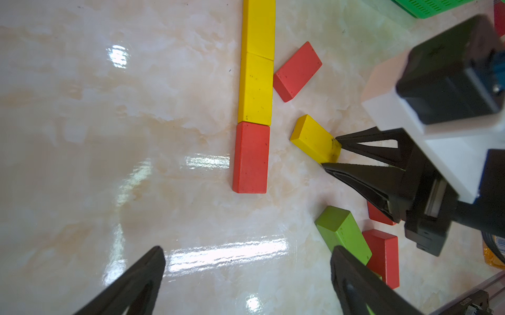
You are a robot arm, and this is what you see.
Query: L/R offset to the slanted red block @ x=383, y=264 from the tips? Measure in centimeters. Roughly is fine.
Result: 16 cm right
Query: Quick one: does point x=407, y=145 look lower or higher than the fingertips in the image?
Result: higher
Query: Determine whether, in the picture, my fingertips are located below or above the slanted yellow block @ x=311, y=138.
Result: below
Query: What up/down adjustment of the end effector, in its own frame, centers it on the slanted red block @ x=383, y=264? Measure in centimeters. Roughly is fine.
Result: 12 cm down
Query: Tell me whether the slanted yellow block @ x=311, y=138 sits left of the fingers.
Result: no
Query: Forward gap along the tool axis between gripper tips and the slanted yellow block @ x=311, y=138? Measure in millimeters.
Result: 111 mm
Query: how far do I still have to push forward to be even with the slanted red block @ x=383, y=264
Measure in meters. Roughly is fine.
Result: 0.07 m
